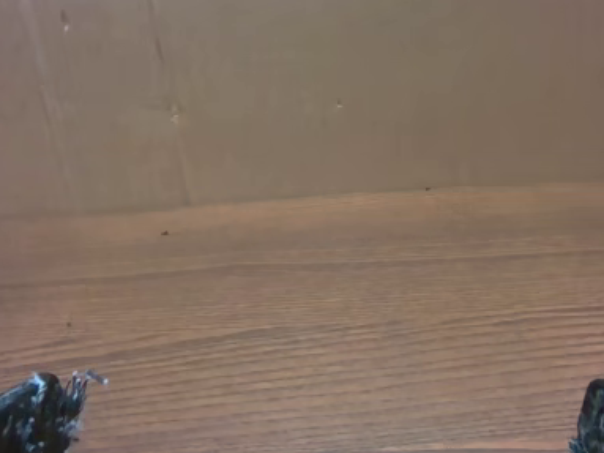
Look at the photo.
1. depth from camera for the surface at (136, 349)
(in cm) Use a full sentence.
The surface at (136, 349) sits 41 cm from the camera.
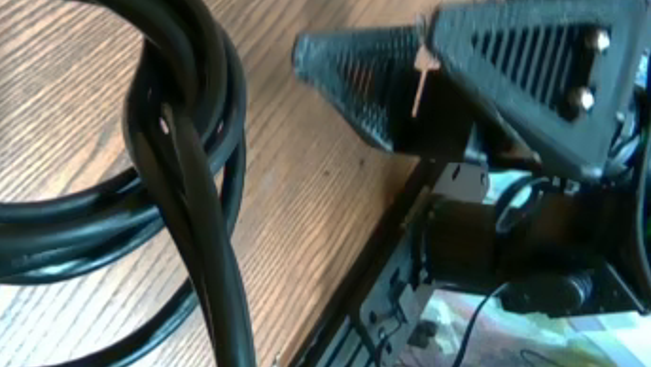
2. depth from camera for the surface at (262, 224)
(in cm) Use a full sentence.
The surface at (262, 224) sits 37 cm from the camera.
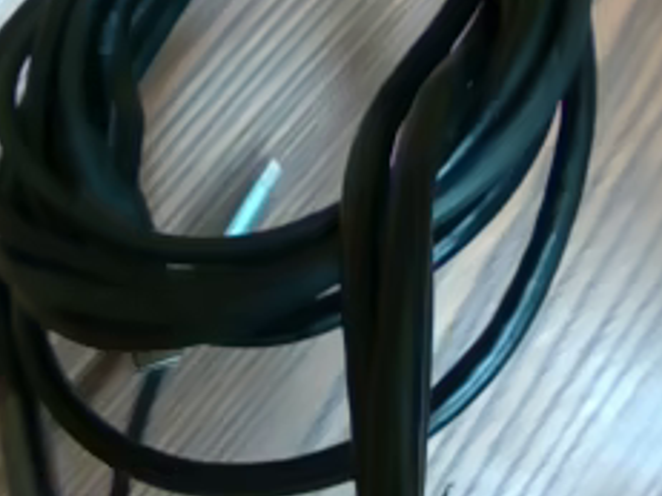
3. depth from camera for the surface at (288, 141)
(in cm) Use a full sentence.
The surface at (288, 141) sits 25 cm from the camera.
